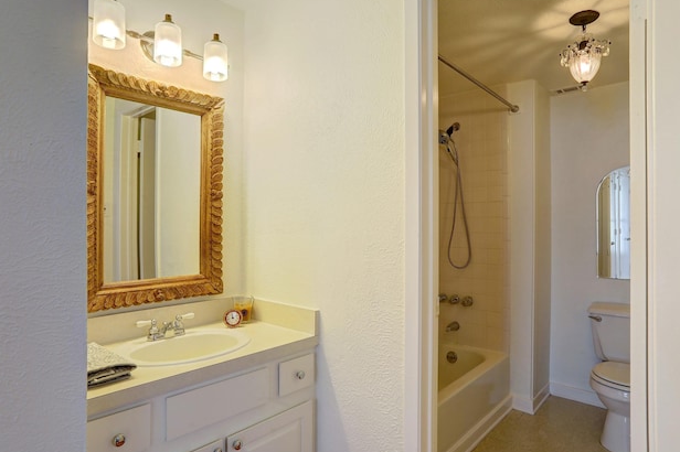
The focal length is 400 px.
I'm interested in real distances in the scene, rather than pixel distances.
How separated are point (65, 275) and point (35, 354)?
10cm

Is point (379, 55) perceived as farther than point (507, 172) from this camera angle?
No

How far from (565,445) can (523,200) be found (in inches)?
62.1

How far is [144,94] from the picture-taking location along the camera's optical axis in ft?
5.84

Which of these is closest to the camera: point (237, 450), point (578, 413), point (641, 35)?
point (641, 35)

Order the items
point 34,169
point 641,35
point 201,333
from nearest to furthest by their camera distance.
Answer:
point 34,169, point 641,35, point 201,333

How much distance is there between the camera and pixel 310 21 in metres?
1.80

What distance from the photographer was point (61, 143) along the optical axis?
52cm

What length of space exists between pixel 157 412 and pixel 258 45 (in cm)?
173

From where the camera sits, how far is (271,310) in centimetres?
197

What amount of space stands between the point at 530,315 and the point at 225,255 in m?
2.14

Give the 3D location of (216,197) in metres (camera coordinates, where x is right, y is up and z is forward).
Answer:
(-0.62, 0.14, 2.01)

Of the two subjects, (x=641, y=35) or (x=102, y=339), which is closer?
(x=641, y=35)

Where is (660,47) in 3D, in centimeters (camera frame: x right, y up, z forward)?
(76, 42, 94)

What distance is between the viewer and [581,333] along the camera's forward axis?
297 centimetres

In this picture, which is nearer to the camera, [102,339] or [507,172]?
[102,339]

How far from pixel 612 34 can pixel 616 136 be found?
0.93 meters

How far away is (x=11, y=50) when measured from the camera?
1.59ft

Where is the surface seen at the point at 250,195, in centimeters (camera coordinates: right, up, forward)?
(-47, 16, 210)

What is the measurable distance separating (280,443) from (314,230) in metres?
0.88

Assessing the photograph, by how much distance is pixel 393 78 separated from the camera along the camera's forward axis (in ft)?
4.93

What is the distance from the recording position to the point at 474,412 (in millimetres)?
2359

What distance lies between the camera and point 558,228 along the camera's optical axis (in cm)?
307
